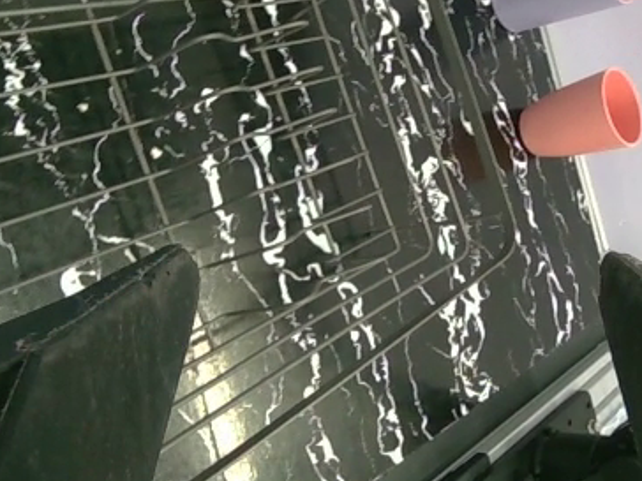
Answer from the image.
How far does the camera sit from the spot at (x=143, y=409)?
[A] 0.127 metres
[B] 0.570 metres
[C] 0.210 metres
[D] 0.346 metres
[A] 0.127 metres
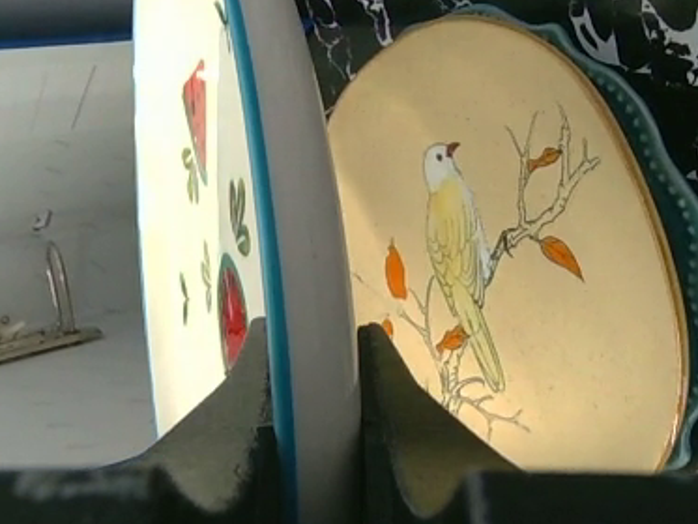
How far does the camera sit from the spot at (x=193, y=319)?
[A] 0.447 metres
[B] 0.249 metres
[B] 0.249 metres
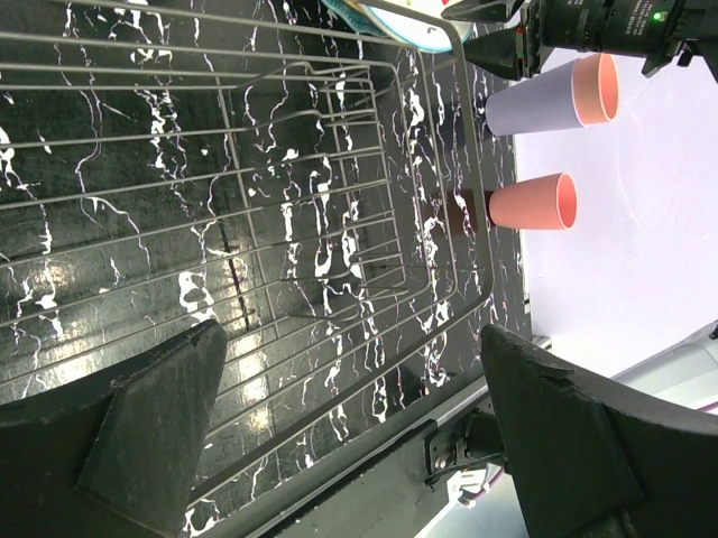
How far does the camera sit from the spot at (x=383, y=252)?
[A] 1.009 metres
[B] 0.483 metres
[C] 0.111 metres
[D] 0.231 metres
[B] 0.483 metres
